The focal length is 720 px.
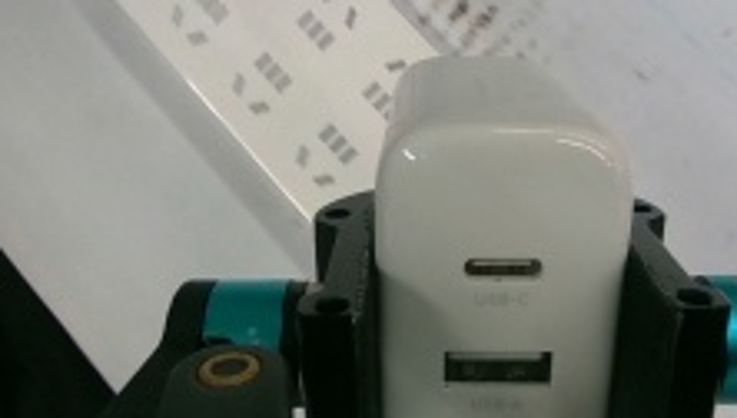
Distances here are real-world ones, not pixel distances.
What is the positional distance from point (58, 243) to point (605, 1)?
27.8cm

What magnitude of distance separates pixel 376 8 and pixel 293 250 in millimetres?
113

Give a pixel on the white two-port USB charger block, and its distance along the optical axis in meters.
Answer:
(502, 313), 0.092 meters

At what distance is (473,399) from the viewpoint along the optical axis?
0.10 metres

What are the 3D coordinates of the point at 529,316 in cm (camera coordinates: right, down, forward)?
(2.1, 1.4, 9.2)

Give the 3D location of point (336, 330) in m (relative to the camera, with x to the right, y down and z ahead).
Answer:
(-0.003, 0.013, 0.080)

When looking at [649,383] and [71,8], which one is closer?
[649,383]

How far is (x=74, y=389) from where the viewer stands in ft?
1.55

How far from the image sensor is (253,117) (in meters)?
0.31

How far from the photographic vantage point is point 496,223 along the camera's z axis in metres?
0.09

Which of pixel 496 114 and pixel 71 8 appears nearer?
pixel 496 114

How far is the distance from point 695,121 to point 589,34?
57mm

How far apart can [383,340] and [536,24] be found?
0.24 m

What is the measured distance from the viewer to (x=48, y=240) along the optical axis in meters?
0.36

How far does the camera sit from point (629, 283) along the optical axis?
9.1 centimetres

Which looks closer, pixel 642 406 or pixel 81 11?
pixel 642 406

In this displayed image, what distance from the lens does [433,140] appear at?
0.09 metres

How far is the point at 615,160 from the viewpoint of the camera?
86 millimetres
